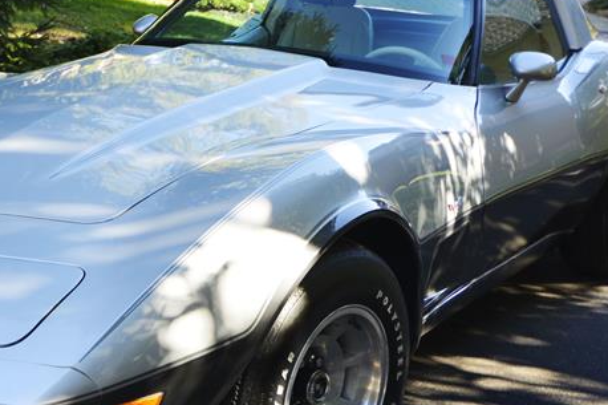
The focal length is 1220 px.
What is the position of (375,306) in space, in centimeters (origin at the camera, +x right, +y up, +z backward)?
(20, -30, -361)

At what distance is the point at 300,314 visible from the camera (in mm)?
3246

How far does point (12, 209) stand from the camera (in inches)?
127

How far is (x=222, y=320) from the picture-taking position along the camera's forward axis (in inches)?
117

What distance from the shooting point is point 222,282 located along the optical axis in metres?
3.01

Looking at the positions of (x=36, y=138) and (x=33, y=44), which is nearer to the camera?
(x=36, y=138)

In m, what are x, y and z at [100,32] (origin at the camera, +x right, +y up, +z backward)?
(-1.69, 1.42, -10.06)

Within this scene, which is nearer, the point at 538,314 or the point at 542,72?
the point at 542,72

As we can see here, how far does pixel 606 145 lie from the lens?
5.52 meters

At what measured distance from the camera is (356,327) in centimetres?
365

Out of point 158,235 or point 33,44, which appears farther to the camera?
point 33,44

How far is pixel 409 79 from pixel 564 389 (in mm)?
1297

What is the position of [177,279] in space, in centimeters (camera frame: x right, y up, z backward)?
(-30, -19, -293)

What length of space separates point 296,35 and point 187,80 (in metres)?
0.65

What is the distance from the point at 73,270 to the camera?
294 centimetres

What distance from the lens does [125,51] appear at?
4.94 meters

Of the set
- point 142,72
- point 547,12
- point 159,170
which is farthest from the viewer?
point 547,12

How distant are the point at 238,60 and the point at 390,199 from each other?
1173 millimetres

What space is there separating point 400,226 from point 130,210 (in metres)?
0.93

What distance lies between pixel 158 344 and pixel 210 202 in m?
0.51

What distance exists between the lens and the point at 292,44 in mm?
4798

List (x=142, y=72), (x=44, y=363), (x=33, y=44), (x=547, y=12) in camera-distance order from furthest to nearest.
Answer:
(x=33, y=44) → (x=547, y=12) → (x=142, y=72) → (x=44, y=363)

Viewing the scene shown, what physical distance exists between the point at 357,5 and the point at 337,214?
1.62 meters
